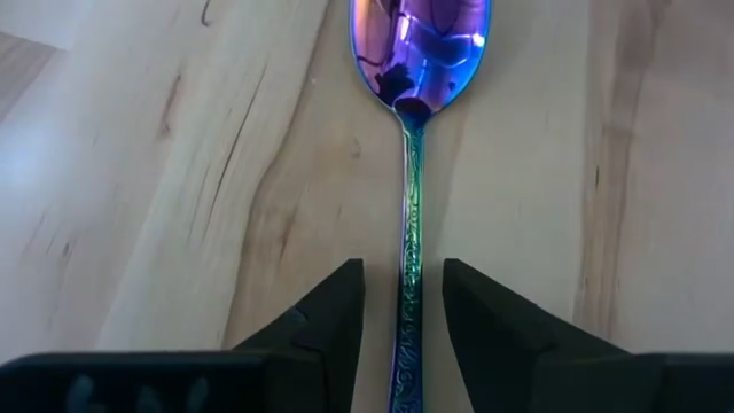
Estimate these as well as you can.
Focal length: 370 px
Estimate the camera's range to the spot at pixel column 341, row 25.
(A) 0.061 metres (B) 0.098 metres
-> B
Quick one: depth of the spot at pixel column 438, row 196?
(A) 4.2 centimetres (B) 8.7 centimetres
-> B
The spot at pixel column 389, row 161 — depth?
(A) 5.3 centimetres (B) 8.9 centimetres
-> B
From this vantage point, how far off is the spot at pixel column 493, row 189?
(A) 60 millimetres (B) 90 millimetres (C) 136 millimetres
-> B
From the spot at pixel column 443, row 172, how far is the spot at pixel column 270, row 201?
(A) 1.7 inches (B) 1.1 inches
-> A
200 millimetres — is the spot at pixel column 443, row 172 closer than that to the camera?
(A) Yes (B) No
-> A
